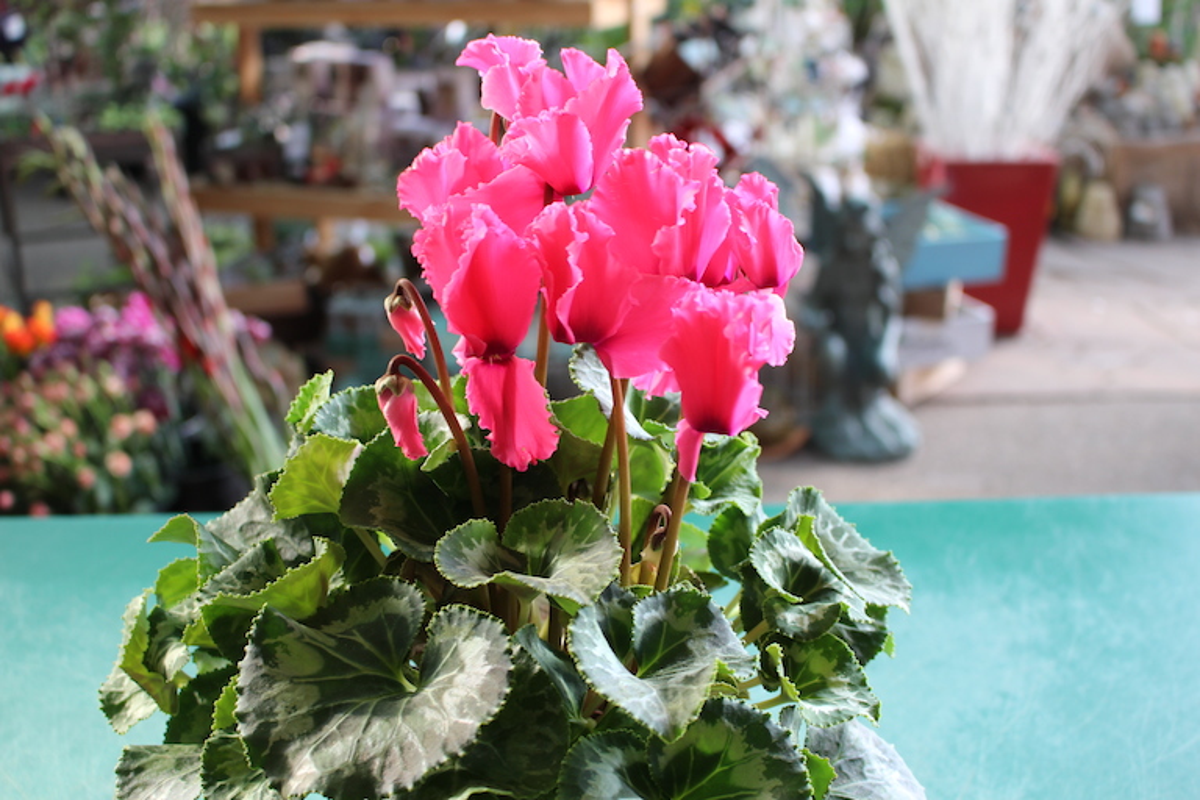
Comparing the real dimensions of the garden statue at <857, 330> and the tall vase at <1007, 208>, the bigger is the garden statue.
From the garden statue at <857, 330> to the tall vase at <1007, 208> it is 1.32 m.
